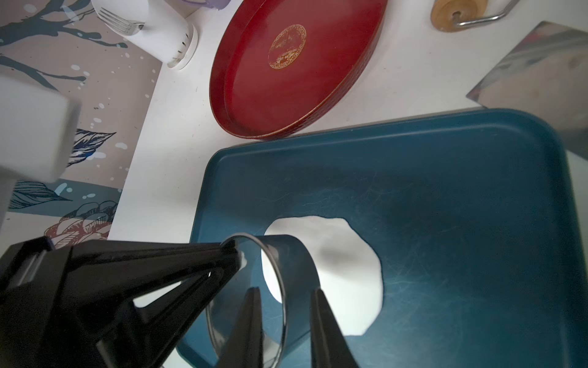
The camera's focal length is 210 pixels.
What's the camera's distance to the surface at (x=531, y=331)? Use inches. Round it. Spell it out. Five inches.
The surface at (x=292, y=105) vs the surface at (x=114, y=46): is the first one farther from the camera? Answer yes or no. No.
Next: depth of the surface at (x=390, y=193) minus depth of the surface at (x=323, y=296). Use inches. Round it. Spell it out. Four inches.
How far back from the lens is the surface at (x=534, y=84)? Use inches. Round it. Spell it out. Six inches.
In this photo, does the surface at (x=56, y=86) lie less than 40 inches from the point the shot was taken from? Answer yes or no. Yes.
